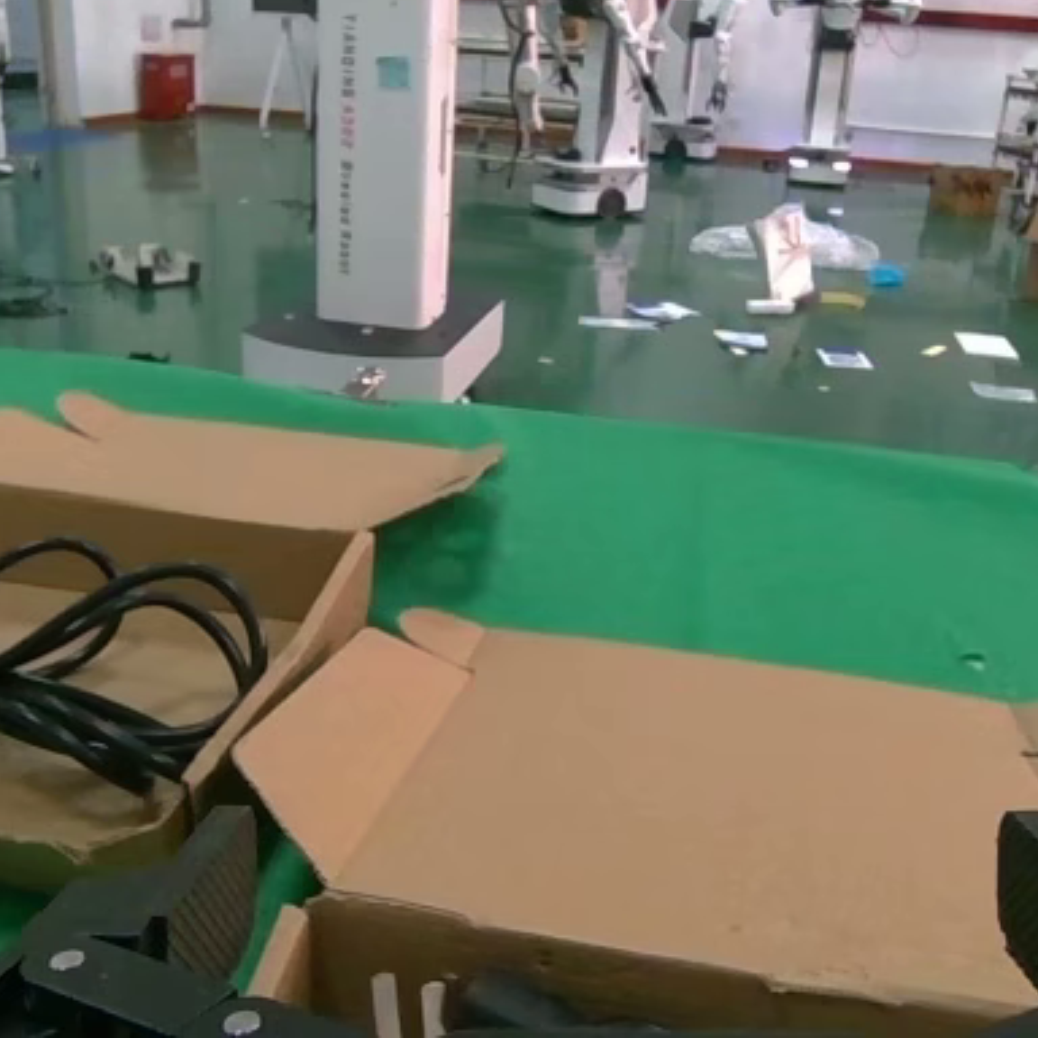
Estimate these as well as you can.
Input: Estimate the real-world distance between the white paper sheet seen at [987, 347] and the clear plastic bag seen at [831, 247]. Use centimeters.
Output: approximately 111.4 centimeters
